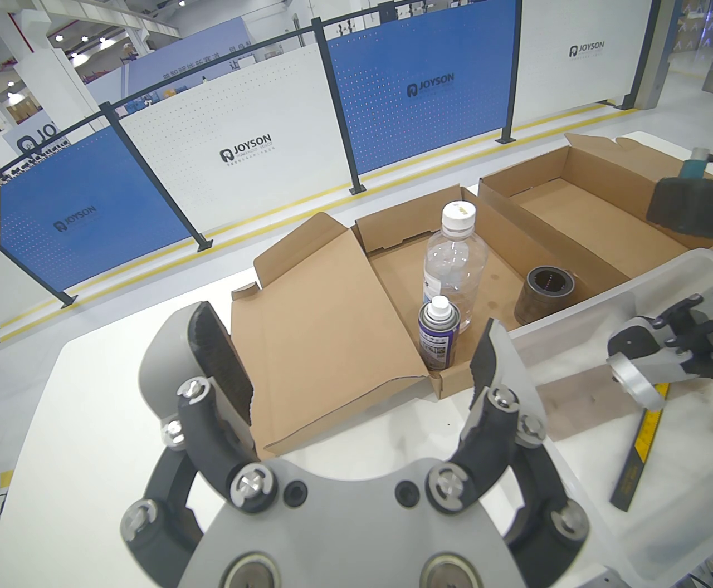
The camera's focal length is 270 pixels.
checking depth order, the surface at (274, 354) or the surface at (312, 226) nearer the camera? Tell me briefly.
Answer:
The surface at (274, 354).
How far does the surface at (294, 483) lie from the point of view of this shot, in centimetres? Tell me briefly.
Answer:
6.2 centimetres, roughly.
Compare the depth of the surface at (258, 408) and the surface at (74, 410); which is closer to the camera? Tell me briefly.
Answer:
That would be the surface at (258, 408).
What is the depth value of the surface at (307, 211), in centimetres? Tell me briefly.
Answer:
231.3 centimetres, roughly.
Estimate, in the real 3D scene, the distance from the surface at (294, 483) to the surface at (307, 211). In centimetres, please. Tell me briefly.
Answer:
~243.7 centimetres
Compute the depth of the surface at (485, 50) in camera coordinates. In centimetres, please. Tell me briefly.
Answer:
Somewhere near 186.7 centimetres.
distance the surface at (274, 354) and the surface at (485, 50)
In centimetres, please. Tell me briefly.
Answer:
I'd say 271.9 centimetres.
